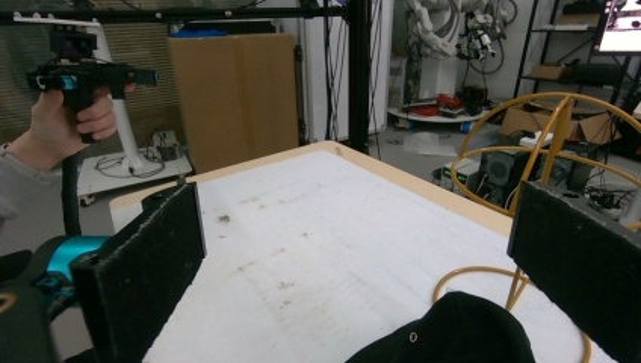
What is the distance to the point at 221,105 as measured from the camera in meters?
2.029

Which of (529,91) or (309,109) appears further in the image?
(529,91)

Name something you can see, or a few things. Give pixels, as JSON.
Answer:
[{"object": "yellow wire hat stand", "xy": [529, 159]}]

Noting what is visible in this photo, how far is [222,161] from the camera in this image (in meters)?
2.173

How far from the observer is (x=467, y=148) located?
2.507 metres

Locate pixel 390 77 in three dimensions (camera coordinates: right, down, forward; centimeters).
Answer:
(66.8, -97.6, 311.0)

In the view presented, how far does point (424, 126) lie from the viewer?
3083 mm

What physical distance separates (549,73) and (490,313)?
119.31 inches

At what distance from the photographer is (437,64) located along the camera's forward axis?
287.9cm

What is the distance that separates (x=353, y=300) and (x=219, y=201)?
1.163 ft

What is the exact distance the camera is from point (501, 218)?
0.550 m

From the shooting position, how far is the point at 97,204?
1.932 metres

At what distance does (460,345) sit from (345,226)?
0.340m

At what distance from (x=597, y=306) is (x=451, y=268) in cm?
41.7

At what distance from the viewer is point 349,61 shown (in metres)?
1.538

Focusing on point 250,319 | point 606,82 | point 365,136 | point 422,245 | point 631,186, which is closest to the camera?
point 250,319

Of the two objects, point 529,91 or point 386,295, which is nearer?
point 386,295

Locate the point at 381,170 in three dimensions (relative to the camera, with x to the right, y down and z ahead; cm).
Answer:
(14.0, -2.5, 75.3)
